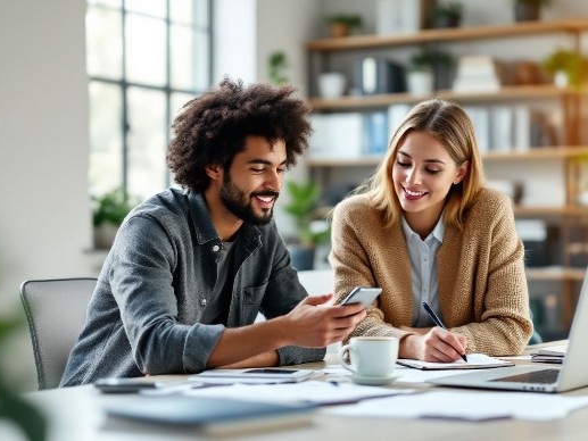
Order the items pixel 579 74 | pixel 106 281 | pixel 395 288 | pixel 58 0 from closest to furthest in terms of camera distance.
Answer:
pixel 106 281 < pixel 395 288 < pixel 58 0 < pixel 579 74

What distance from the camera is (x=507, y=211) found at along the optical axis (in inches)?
108

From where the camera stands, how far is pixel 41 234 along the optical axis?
15.5 ft

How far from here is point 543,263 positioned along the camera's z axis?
5983mm

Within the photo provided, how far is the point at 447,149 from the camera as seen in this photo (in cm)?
273

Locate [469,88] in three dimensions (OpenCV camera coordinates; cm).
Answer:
(100, -75, 613)

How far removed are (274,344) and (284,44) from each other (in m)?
4.78

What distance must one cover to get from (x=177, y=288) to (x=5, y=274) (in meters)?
1.61

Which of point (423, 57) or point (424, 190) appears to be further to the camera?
point (423, 57)

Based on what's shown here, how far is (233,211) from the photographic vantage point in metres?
2.35

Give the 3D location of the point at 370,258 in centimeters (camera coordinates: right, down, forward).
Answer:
(19, 9, 267)

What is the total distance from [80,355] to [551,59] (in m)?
4.26

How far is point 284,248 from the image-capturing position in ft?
8.34

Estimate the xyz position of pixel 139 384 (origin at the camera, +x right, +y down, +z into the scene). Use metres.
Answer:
(-0.23, 0.25, 1.64)

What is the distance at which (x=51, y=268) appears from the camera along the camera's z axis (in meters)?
4.79

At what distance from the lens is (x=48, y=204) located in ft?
15.7

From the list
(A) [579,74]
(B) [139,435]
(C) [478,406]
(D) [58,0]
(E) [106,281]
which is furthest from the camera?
(A) [579,74]

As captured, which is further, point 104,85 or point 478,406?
point 104,85

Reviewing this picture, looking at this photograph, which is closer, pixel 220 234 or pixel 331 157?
pixel 220 234

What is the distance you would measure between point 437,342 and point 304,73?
4728mm

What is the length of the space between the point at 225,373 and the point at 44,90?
10.5 ft

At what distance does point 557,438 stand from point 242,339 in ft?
2.53

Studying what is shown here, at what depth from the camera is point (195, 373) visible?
191 cm
